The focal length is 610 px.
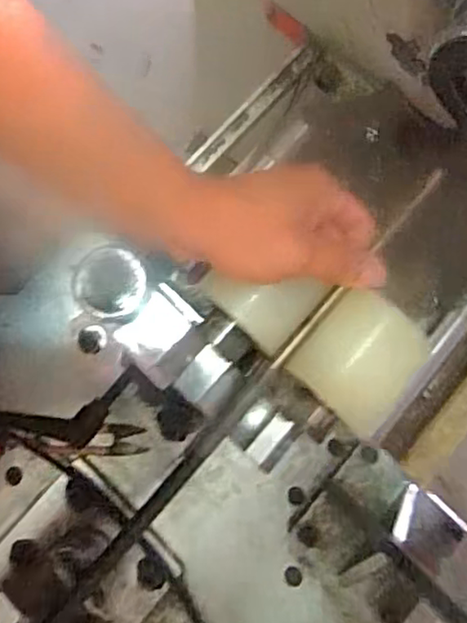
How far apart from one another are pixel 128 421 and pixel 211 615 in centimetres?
15.5

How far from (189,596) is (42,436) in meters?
0.17

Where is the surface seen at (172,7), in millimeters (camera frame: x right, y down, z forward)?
(-150, -747, 1347)

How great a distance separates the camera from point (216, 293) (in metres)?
0.40

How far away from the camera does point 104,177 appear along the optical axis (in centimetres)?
33.8

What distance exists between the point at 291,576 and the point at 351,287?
0.27 meters

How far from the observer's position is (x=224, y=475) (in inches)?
21.25

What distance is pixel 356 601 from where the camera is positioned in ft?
1.77

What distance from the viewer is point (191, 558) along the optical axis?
535 millimetres

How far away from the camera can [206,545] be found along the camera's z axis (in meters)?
0.54

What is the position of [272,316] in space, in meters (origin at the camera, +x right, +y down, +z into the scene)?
(0.022, -0.003, 0.400)

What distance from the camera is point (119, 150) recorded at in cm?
32.9

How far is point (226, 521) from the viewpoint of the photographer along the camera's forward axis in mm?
542

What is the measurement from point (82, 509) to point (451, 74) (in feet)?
1.45

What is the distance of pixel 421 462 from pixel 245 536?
0.20 meters

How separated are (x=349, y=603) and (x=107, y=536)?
0.636ft

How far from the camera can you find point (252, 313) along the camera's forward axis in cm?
40.2

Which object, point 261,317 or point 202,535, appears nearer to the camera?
point 261,317

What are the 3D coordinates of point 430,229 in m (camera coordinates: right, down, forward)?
(0.222, -0.103, 0.711)
